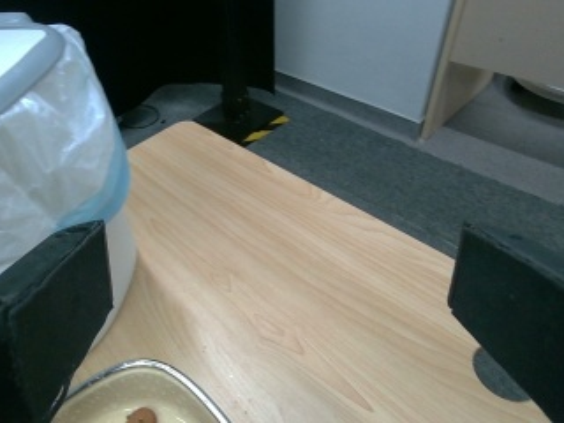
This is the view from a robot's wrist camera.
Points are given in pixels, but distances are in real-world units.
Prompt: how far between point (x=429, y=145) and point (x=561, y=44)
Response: About 50.2 cm

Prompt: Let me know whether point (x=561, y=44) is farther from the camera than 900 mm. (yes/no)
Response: Yes

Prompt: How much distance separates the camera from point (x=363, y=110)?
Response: About 166.7 cm

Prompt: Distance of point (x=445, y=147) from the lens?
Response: About 152.8 cm

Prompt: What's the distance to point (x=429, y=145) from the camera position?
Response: About 154.1 cm

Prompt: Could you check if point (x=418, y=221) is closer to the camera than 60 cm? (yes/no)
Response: No

